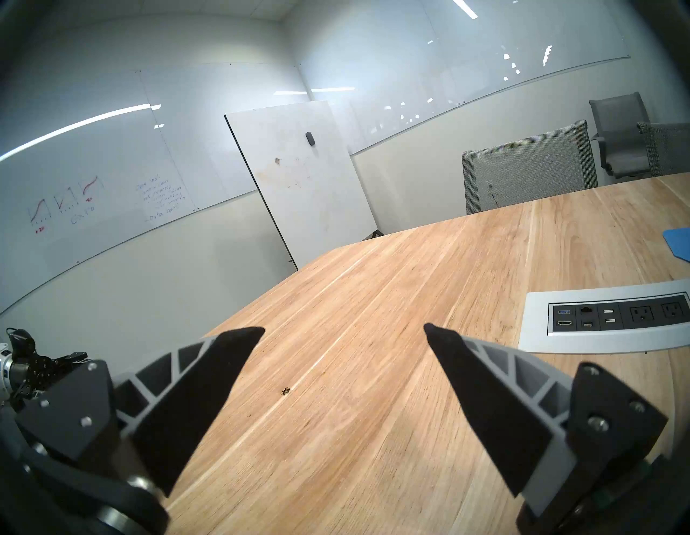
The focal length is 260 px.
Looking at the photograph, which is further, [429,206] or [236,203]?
[429,206]

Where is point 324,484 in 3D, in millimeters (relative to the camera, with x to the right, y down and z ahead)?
(-16, 208, 216)

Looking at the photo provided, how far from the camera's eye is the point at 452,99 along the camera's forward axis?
2108 mm

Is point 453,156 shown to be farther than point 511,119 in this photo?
Yes

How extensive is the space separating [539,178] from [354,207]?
2059 millimetres

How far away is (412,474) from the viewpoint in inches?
7.75

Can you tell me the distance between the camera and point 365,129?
2.69 meters

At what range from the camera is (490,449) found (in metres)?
0.07

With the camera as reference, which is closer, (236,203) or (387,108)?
(236,203)

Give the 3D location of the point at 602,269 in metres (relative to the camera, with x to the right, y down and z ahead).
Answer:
(0.374, 0.013, 0.314)

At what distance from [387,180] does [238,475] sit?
9.321 feet

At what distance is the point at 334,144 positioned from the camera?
264.0 centimetres

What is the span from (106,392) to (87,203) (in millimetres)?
2080

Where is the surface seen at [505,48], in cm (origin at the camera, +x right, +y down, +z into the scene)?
(128.4, -166.4, 168.6)

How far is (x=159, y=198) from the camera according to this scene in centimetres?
171.8

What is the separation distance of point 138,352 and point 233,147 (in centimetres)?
174.1

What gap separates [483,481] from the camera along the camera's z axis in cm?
16.6

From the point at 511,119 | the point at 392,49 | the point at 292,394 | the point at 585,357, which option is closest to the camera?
the point at 585,357

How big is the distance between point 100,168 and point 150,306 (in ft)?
3.22

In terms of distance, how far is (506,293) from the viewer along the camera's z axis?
37.5 cm

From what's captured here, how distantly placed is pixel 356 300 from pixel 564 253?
0.39m

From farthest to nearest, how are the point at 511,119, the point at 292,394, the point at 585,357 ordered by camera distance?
the point at 511,119 > the point at 292,394 > the point at 585,357

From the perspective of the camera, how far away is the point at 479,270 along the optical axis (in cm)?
47.1
